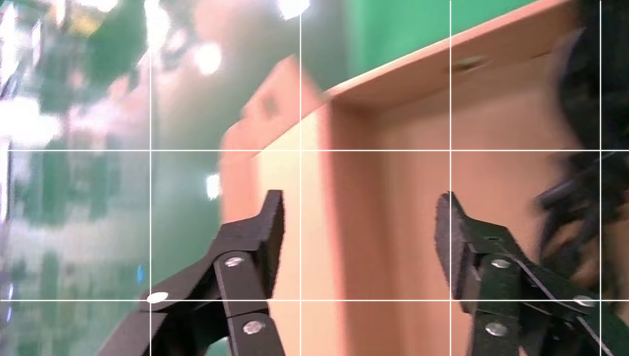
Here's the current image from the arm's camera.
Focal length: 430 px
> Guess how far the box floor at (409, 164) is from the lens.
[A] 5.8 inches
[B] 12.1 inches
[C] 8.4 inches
B
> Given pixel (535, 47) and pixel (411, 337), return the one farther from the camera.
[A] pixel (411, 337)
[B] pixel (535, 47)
A
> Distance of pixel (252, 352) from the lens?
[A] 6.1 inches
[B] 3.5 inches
B
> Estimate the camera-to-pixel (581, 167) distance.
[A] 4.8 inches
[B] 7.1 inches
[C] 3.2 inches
B
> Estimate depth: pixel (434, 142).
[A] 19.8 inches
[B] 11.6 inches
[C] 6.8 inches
B
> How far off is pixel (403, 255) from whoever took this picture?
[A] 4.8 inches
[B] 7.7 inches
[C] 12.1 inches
C
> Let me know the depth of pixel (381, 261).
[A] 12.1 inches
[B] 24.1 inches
A
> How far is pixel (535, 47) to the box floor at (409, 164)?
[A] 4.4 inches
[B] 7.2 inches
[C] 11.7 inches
A
